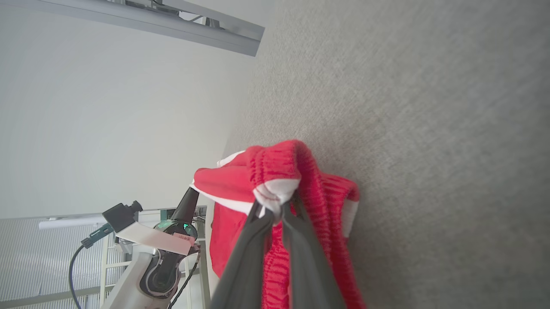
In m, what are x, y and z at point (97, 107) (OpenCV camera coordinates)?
(-0.501, -0.183, 0.584)

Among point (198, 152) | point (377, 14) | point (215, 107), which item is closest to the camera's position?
point (377, 14)

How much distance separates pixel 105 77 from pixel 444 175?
70.0 centimetres

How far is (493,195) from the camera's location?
0.209 ft

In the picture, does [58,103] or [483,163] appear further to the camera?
[58,103]

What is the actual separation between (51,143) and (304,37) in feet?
2.879

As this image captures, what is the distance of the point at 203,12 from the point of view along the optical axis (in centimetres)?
44.5

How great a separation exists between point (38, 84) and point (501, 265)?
2.712 feet

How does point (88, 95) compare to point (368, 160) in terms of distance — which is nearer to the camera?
point (368, 160)

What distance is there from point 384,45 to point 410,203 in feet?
0.256

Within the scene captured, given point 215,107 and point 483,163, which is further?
point 215,107

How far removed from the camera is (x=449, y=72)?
0.250ft

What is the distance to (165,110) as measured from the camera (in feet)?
2.106

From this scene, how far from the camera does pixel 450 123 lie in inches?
2.98

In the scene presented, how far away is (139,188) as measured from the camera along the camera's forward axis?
92.1cm

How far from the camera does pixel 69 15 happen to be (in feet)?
1.296

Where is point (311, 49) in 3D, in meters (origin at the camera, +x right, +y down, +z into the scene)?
(0.030, -0.097, 0.167)

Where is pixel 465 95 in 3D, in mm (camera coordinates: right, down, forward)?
(67, -27, 71)

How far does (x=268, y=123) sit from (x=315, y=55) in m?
0.097

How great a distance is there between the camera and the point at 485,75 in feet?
0.216

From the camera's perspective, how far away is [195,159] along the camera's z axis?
0.864m

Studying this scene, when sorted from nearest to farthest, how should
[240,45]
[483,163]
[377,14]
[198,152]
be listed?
[483,163], [377,14], [240,45], [198,152]

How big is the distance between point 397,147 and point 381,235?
43 millimetres
